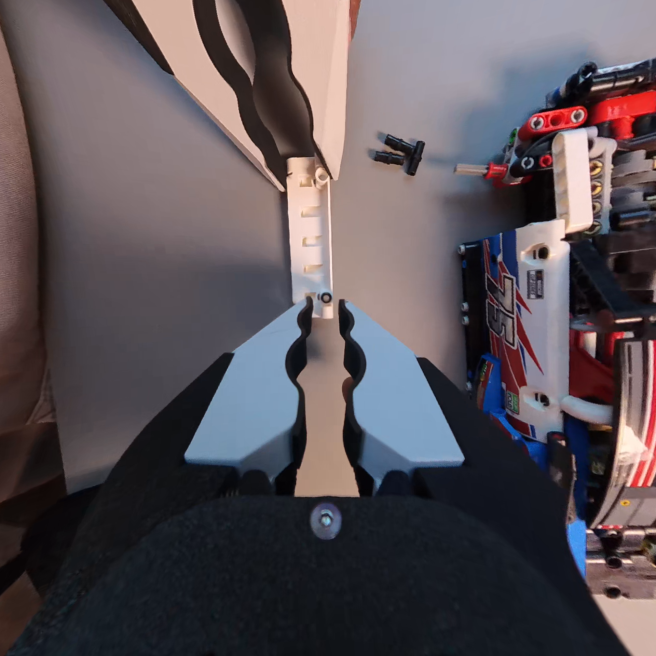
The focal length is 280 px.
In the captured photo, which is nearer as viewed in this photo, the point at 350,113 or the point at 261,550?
the point at 261,550

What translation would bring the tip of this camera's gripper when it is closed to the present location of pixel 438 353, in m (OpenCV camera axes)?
(0.068, 0.030, 0.015)

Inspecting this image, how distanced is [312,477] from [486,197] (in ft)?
0.669

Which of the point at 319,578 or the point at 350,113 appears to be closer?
the point at 319,578

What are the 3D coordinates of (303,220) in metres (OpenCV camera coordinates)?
(-0.014, -0.062, 0.158)

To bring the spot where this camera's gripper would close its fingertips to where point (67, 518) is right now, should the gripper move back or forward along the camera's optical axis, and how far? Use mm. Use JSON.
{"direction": "forward", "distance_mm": 44}

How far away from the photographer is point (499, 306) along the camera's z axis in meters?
0.138

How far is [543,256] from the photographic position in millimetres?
116

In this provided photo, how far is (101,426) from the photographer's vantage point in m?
0.199

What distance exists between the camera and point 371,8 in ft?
0.464

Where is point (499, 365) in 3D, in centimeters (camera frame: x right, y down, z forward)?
(8.9, 2.0, 14.3)

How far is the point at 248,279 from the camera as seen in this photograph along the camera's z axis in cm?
17.2

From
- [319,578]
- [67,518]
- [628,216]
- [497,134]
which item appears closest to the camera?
[319,578]

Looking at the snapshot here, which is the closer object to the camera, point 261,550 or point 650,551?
point 261,550

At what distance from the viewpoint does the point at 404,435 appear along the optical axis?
0.069 meters

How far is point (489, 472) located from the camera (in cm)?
6.1

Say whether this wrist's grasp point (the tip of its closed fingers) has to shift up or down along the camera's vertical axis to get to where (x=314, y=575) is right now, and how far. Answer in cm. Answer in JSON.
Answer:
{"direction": "down", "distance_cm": 5.3}

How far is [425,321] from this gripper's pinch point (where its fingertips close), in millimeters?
61

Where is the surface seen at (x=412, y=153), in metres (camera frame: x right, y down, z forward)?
(0.045, -0.094, 0.147)

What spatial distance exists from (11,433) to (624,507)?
1.144 ft

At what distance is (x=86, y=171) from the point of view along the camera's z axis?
170mm

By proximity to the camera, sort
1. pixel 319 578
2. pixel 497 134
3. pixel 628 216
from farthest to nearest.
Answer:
1. pixel 497 134
2. pixel 628 216
3. pixel 319 578

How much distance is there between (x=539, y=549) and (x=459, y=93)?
191 mm

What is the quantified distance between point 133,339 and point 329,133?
17.4 cm

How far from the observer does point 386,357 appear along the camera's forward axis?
0.094 meters

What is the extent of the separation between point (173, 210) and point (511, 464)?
7.93 inches

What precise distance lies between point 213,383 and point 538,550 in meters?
0.083
